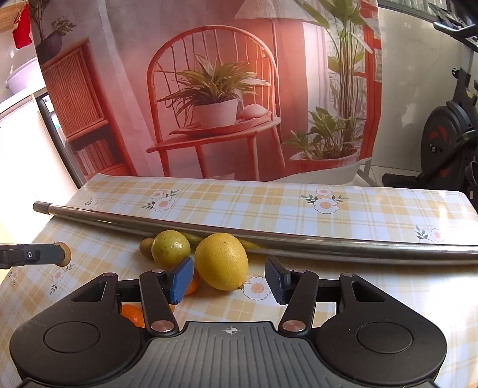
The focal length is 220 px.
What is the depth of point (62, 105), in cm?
51.0
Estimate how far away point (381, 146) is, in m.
1.027
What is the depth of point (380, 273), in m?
0.205
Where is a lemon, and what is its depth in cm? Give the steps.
Location: (221, 261)
Edge pixels: (221, 232), (221, 289)
Size in the image = 289 - 232 = 57 px
Actual size ≈ 5.8 cm
Distance = focal length × actual size / size in the image = 220 × 5.8 / 57 = 22.4 cm
